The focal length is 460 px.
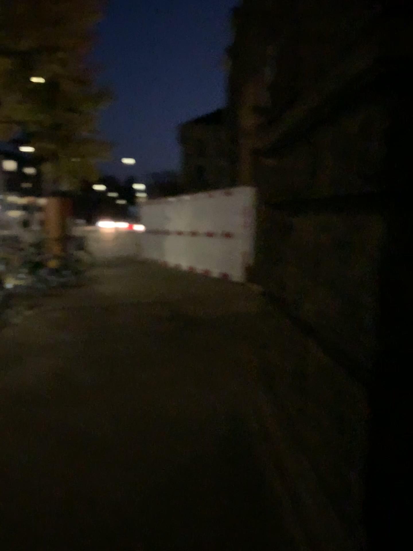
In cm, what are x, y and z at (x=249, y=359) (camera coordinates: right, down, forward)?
(43, 88, 453)

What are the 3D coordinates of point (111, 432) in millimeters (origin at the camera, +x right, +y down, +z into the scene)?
(-594, 1033, 2945)

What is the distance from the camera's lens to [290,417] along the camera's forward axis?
2.33m

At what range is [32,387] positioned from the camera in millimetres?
3777

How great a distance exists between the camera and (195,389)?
12.2 feet

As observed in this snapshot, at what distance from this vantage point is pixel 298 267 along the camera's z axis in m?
2.16

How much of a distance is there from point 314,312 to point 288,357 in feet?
1.82

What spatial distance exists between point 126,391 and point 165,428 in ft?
2.45

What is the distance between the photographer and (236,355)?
15.5 feet

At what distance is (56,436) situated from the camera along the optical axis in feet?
9.48

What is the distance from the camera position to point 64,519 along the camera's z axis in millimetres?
2090

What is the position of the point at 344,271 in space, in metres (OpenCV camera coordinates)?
(0.47, 0.01, 1.56)

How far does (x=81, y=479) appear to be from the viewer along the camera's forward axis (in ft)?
7.87

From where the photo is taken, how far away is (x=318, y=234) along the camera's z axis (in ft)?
6.19
